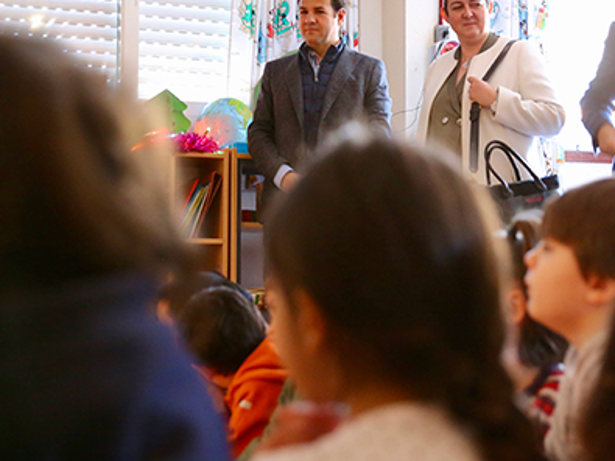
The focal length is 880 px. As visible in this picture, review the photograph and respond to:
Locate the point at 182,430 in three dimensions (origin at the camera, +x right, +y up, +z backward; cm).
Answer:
(-7, -11, -50)

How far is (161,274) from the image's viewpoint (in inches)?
22.7

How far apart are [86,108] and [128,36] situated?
3.49 meters

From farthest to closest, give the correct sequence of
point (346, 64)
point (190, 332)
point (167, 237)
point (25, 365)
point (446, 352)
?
point (346, 64) → point (190, 332) → point (446, 352) → point (167, 237) → point (25, 365)

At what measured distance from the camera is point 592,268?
111 cm

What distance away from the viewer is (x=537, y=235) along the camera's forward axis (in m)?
1.55

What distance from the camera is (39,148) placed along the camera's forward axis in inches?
19.8

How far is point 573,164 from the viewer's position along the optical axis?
14.5ft

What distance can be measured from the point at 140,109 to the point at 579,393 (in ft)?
2.00

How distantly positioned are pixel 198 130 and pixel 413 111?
99 centimetres

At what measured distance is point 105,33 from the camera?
3.88 m

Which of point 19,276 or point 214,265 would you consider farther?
point 214,265

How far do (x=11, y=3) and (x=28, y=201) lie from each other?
359 cm

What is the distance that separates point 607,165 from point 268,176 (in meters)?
2.18

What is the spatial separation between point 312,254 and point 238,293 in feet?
3.74

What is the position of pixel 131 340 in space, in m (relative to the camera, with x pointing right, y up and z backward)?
(-0.10, -0.06, -0.50)

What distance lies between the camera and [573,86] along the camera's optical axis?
4503 mm

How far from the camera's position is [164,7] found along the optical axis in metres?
3.94

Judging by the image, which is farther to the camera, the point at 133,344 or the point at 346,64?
the point at 346,64

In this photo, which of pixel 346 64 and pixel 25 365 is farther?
pixel 346 64

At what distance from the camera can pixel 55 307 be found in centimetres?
48

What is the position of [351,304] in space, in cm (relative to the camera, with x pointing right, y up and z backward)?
(3, -6, -68)

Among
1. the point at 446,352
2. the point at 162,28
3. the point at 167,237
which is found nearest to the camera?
the point at 167,237
